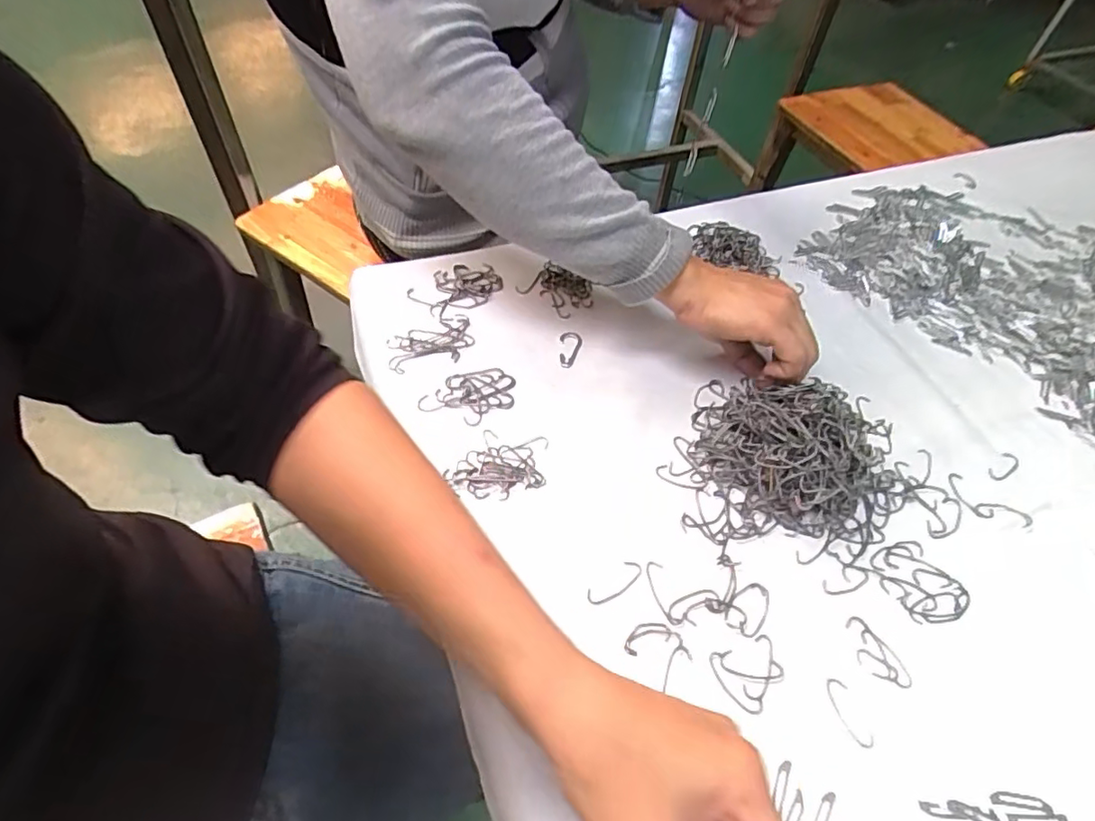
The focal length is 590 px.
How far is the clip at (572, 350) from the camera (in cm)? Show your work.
Edges: (571, 331), (569, 368)
Physical span ≈ 3.0 cm
Span in pixels = √((571 - 569)² + (368 - 331)²) = 37 px
Distance from the camera = focal length · physical span / span in pixels = 590 · 3.0 / 37 = 47.8 cm
